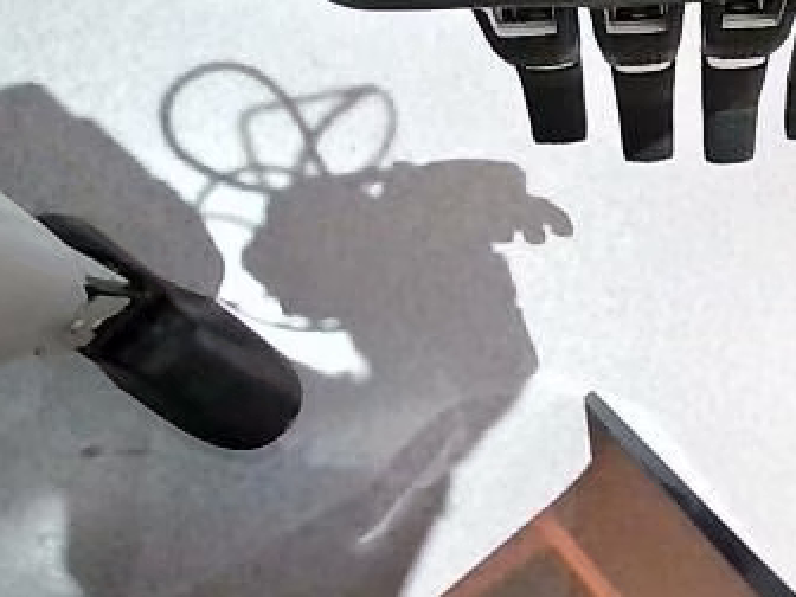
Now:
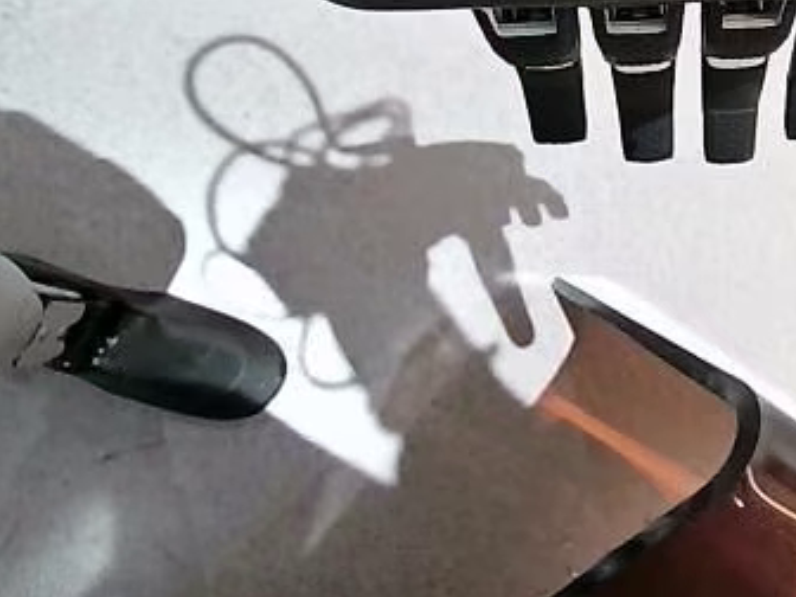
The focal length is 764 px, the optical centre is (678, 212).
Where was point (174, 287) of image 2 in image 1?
[219, 298]
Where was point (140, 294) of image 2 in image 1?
[187, 295]
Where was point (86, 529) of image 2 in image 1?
[36, 523]
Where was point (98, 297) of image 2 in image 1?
[146, 288]
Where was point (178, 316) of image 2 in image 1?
[216, 326]
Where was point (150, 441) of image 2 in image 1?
[135, 448]
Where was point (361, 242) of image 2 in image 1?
[414, 301]
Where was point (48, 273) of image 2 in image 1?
[107, 247]
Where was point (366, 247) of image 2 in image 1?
[417, 307]
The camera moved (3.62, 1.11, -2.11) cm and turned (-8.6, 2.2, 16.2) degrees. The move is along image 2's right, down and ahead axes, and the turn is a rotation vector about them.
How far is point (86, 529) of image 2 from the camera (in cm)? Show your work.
Match in image 1: (36, 523)
Lens distortion: small
Corrected for the turn = (36, 523) rotated by (8.6, -2.2, -16.2) degrees = (123, 566)
Disparity in x = 123 - 86 = 37 px
Pixels from centre = 123 - 678 = -555 px
Depth = (focal length * move right - pixels from centre * move ahead) / disparity = (764 * 3.62 - (-555) * (-2.11)) / 37 = (2765.68 - 1171.05) / 37 = 1594.63 / 37 = 43.1 cm
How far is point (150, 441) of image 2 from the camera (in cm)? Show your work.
Match in image 1: (135, 448)
Lens distortion: small
Corrected for the turn = (135, 448) rotated by (8.6, -2.2, -16.2) degrees = (188, 474)
Disparity in x = 188 - 150 = 38 px
Pixels from centre = 188 - 678 = -490 px
Depth = (focal length * move right - pixels from centre * move ahead) / disparity = (764 * 3.62 - (-490) * (-2.11)) / 38 = (2765.68 - 1033.9) / 38 = 1731.78 / 38 = 45.6 cm
